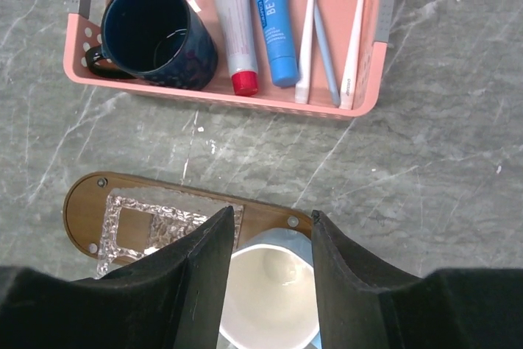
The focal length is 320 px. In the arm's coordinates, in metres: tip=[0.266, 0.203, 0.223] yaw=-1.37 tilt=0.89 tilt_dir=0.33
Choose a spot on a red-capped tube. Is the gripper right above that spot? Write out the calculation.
Red-capped tube: at (236, 40)
Where the gripper would land: (308, 194)
Gap right in the picture ~ -0.073 m
Gap up in the picture ~ 0.163 m
Picture right, in the arm's axes = (cos(yaw), sin(yaw)) = (cos(-1.37), sin(-1.37)) = (0.199, -0.980)
Picture up, in the arm's axes = (-sin(yaw), cos(yaw)) = (0.980, 0.199)
Move = gap right * picture right + gap up * picture up = -0.073 * (0.199, -0.980) + 0.163 * (0.980, 0.199) = (0.145, 0.104) m
Goal = tip + move = (0.266, 0.203) + (0.145, 0.104) = (0.411, 0.307) m
Length of the move = sqrt(0.145**2 + 0.104**2) = 0.178 m
Lined up (within 0.02 m)? 0.178 >= 0.02, so no
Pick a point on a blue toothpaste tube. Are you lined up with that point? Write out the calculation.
Blue toothpaste tube: at (277, 35)
Where the gripper would land: (308, 194)
Gap right in the picture ~ -0.030 m
Gap up in the picture ~ 0.165 m
Picture right, in the arm's axes = (cos(yaw), sin(yaw)) = (cos(-1.37), sin(-1.37)) = (0.199, -0.980)
Picture up, in the arm's axes = (-sin(yaw), cos(yaw)) = (0.980, 0.199)
Move = gap right * picture right + gap up * picture up = -0.030 * (0.199, -0.980) + 0.165 * (0.980, 0.199) = (0.156, 0.062) m
Goal = tip + move = (0.266, 0.203) + (0.156, 0.062) = (0.422, 0.265) m
Length of the move = sqrt(0.156**2 + 0.062**2) = 0.168 m
Lined up (within 0.02 m)? 0.168 >= 0.02, so no
